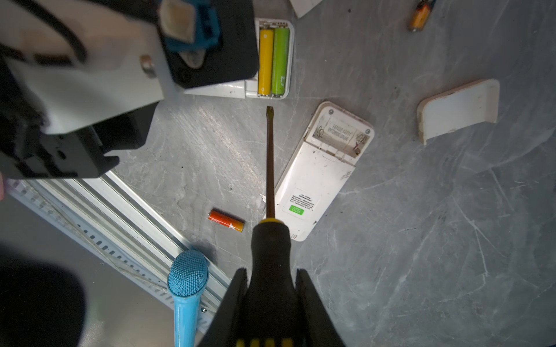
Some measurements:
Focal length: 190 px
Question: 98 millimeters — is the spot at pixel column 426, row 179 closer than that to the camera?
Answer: no

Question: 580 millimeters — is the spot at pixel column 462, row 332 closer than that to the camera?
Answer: yes

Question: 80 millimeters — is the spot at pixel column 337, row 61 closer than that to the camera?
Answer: no

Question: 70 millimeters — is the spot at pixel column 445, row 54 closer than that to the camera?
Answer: no

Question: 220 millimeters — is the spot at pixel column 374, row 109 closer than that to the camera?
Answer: yes

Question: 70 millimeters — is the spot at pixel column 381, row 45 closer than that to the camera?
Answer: no

